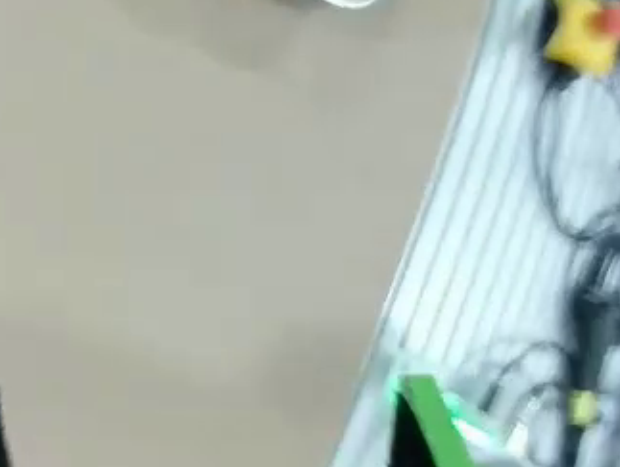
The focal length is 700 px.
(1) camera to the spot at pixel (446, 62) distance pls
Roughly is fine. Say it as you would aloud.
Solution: fifty centimetres
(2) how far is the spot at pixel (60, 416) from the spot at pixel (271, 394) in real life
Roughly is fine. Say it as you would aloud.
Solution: fourteen centimetres
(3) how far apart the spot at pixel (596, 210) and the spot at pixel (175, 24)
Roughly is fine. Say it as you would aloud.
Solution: sixty centimetres
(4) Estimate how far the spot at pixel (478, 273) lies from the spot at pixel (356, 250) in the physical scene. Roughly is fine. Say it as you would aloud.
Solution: twenty-nine centimetres
